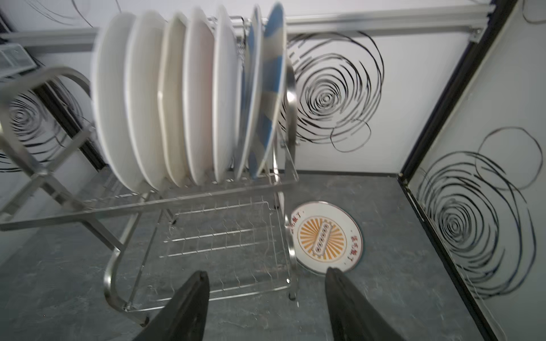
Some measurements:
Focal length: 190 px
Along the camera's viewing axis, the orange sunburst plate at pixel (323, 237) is 49.5 cm out.
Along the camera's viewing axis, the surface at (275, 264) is 46.0 cm out.
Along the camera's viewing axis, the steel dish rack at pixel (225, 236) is 52.0 cm out.
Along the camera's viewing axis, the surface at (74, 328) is 39.0 cm out.
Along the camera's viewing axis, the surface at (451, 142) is 50.6 cm out.
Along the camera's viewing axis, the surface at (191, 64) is 16.3 cm out.
